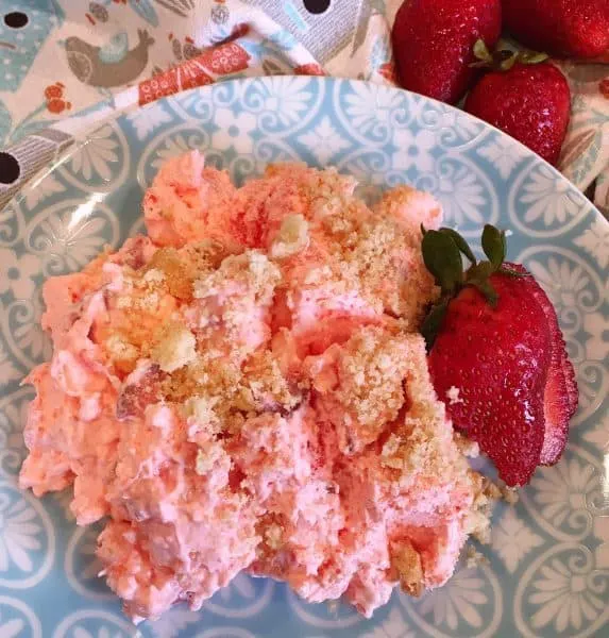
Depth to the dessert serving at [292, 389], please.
25.3 cm
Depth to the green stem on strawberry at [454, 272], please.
26.7 cm
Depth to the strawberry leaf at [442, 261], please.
26.7 cm
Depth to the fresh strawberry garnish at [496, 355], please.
25.4 cm
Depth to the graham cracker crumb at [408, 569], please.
25.5 cm
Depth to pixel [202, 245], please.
26.7 cm
